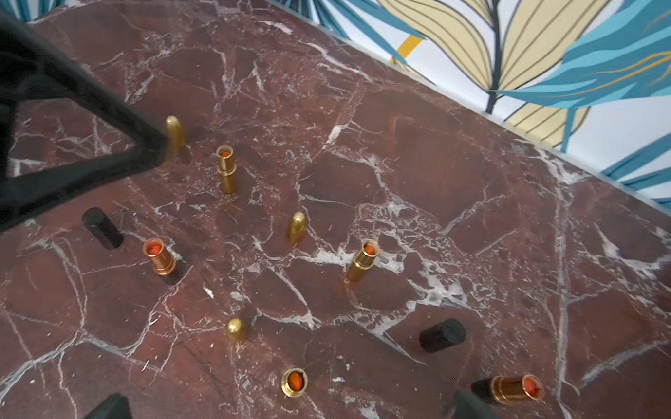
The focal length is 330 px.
What's the extra depth of the point at 502,165 beyond the black cap at 102,227? In inches, please. Answer: 7.5
Which is the far one, the point at 299,201 or the point at 378,410? Answer: point at 299,201
How far is the point at 281,318 located from the black cap at 102,227? In inches, please. Answer: 7.3
How far from the camera would you say the point at 402,318 is? In inches, please. Answer: 13.3
Can you tell if the point at 281,318 is more than 18 inches away from the camera? Yes or no? Answer: no
